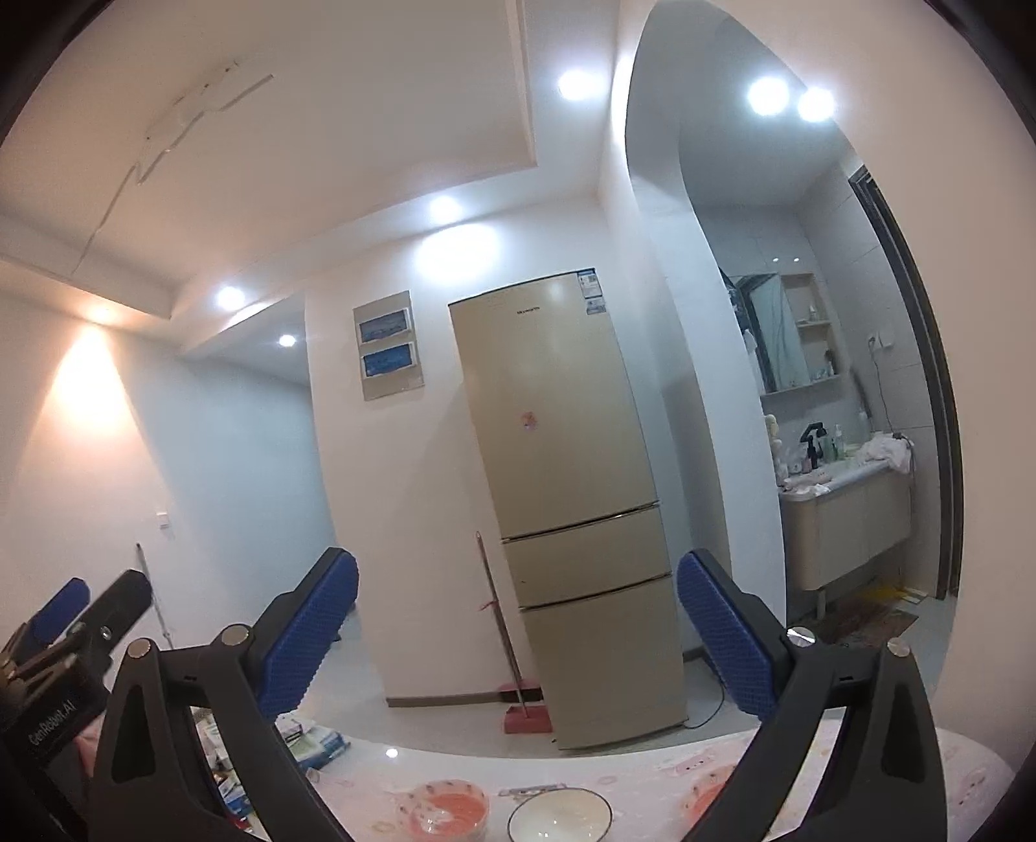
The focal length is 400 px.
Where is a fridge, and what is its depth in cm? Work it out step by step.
Location: (559, 436)
Edges: (500, 529), (655, 491)
Apparent span = sqrt((655 - 500)^2 + (529 - 491)^2) = 160 px
Actual span: about 50.5 cm
Depth = focal length * actual span / apparent span = 400 * 50.5 / 160 = 126.2 cm
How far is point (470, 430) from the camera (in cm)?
176.4
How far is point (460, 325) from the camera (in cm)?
128.9
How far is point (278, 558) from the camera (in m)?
2.65
